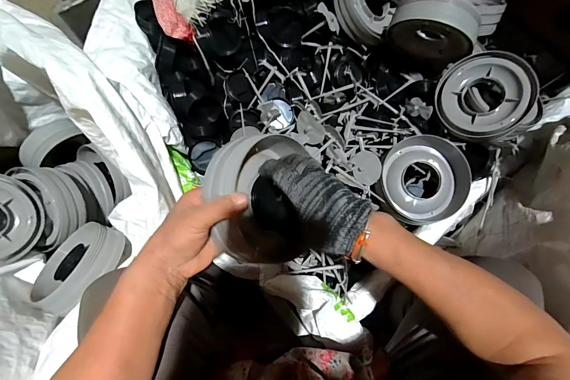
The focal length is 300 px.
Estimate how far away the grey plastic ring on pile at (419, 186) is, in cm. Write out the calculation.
Edge pixels: (379, 180), (471, 180)
Physical size: about 17.5 cm
Apparent size = 471 - 379 = 92 px
Distance from the camera = focal length * physical size / apparent size = 300 * 17.5 / 92 = 57.1 cm
